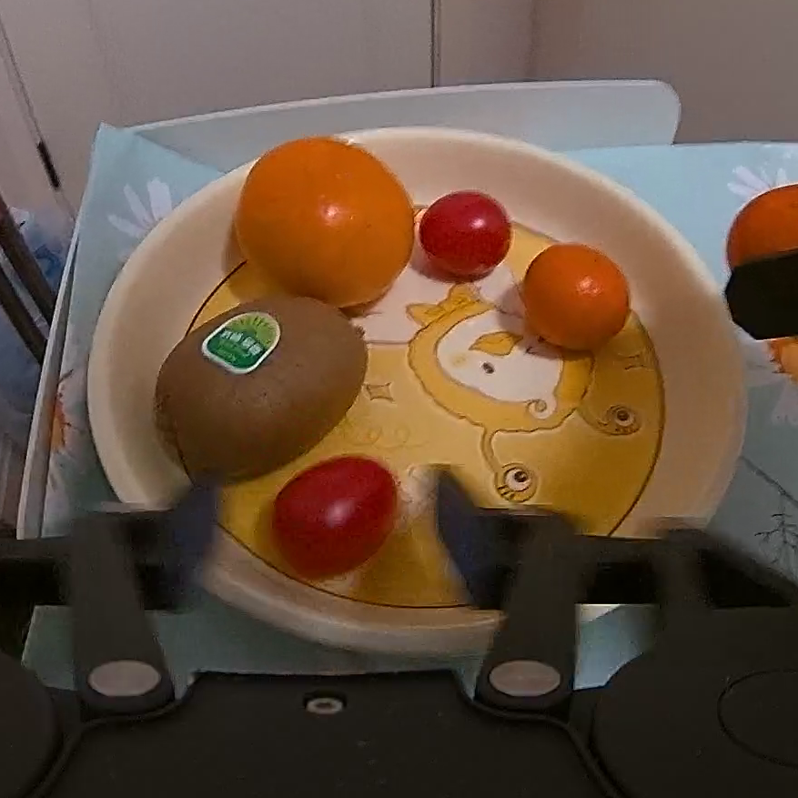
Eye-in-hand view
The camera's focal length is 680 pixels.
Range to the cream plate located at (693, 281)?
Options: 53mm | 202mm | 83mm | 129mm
202mm
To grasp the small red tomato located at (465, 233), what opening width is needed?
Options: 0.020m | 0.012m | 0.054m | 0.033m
0.033m
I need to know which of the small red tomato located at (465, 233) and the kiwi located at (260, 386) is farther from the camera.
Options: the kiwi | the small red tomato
the small red tomato
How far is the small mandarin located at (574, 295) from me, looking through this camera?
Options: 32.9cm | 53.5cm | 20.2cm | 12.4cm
20.2cm
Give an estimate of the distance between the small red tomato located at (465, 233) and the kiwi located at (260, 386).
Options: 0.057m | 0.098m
0.098m
